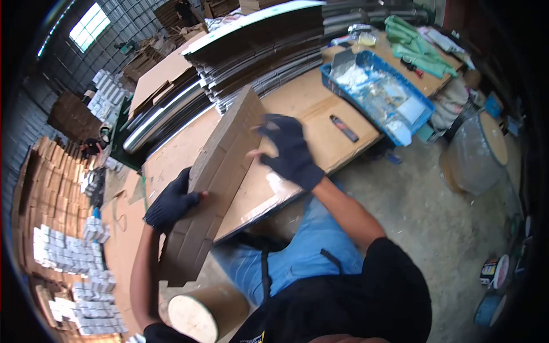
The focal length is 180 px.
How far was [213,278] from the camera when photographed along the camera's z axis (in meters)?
1.24

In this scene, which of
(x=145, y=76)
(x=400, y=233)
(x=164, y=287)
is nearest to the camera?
(x=145, y=76)

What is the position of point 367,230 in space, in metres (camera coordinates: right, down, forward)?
(0.213, 0.123, 0.333)

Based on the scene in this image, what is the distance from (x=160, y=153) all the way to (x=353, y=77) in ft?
2.73

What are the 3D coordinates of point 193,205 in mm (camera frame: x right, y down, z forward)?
(-163, 65, 342)

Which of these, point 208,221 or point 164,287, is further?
point 164,287

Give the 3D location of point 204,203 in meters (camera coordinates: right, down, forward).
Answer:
(-0.152, 0.066, 0.378)

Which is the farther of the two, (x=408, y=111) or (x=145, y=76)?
(x=145, y=76)

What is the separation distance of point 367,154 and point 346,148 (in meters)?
0.94

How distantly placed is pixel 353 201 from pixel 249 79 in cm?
49.3

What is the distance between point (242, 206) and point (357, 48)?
860 millimetres

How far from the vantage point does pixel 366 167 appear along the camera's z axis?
1.21m

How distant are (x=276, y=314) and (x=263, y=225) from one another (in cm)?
92.8

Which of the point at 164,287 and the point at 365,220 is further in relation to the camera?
the point at 164,287

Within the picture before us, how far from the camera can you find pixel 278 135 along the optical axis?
0.35m

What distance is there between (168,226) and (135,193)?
2173 millimetres

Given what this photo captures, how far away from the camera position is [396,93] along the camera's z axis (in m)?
0.42

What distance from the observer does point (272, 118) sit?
0.35 meters

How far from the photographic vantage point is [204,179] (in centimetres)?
37.0

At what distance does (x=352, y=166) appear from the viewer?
1.22 m

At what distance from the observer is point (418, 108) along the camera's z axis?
389 mm

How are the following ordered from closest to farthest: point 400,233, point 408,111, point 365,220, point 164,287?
point 365,220 < point 408,111 < point 400,233 < point 164,287

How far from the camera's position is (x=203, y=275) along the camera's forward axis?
1.14 meters
